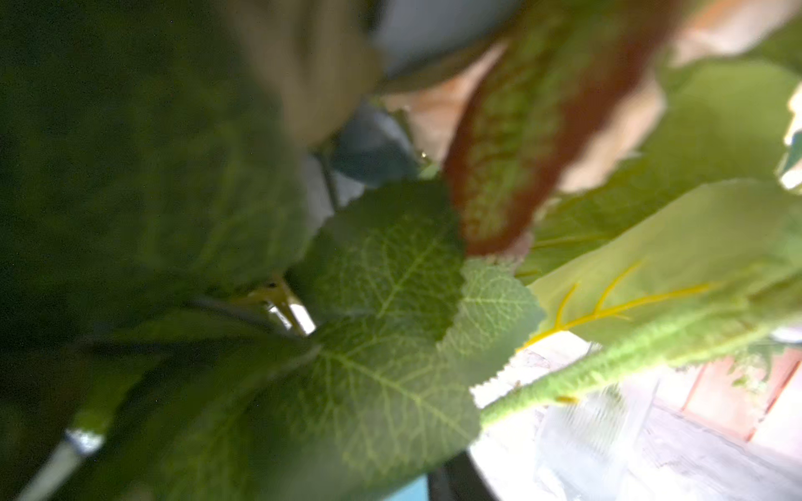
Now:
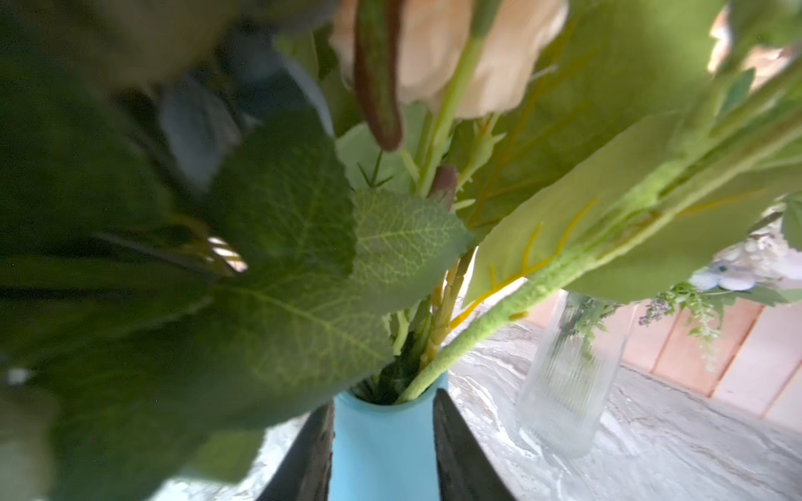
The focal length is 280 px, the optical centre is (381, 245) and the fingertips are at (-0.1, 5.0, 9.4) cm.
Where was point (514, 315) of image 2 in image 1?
[561, 397]
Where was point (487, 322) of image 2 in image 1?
[528, 397]
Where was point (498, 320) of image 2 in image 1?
[542, 397]
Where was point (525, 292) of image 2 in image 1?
[576, 374]
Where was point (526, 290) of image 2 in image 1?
[577, 372]
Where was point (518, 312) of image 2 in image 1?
[566, 395]
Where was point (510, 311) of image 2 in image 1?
[556, 391]
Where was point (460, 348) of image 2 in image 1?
[498, 417]
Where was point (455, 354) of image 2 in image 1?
[493, 420]
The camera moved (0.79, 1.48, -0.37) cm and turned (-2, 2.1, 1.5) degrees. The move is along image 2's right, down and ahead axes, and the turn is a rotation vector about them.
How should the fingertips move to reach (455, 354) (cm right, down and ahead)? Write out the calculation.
In image 1: (493, 420)
Lens distortion: small
Without the rotation = (493, 420) rotated by (2, -2.1, -1.5) degrees = (483, 402)
Disparity in y = 402 − 354 = 48 px
Pixels from centre = 402 − 245 = 157 px
Depth = (focal length × move down − pixels from centre × move ahead) / disparity = (280 × 1.48 − 157 × (-0.37)) / 48 = (414.4 − (-58.09)) / 48 = 472.49 / 48 = 9.8 cm
Right of the camera ≈ 2.6 cm
Down from the camera ≈ 3.6 cm
Offset = (right, down, depth) − fingertips = (2.6, 3.6, 9.8) − (-0.1, 5.0, 9.4) = (2.7, -1.4, 0.4) cm
If I closed now, would that point be between the fingertips? maybe
